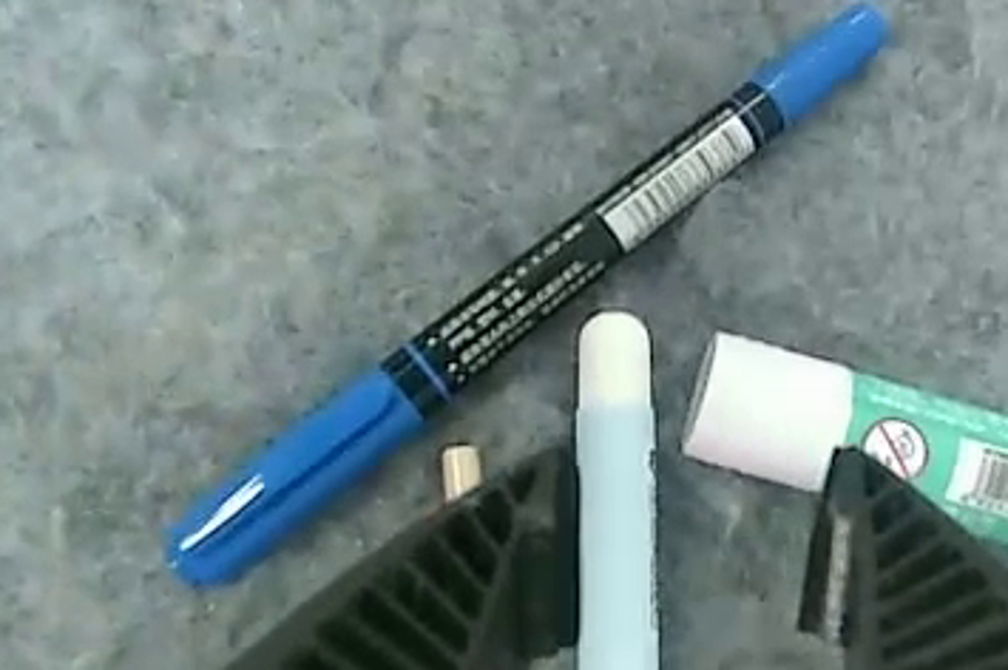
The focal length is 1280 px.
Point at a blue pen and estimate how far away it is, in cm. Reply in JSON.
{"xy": [552, 271], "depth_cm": 19.8}
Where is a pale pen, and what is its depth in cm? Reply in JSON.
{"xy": [614, 458], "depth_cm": 19.2}
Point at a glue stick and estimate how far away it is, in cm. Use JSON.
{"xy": [963, 469], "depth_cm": 18.9}
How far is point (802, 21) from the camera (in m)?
0.22
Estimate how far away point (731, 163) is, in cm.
20.7
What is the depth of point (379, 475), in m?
0.20
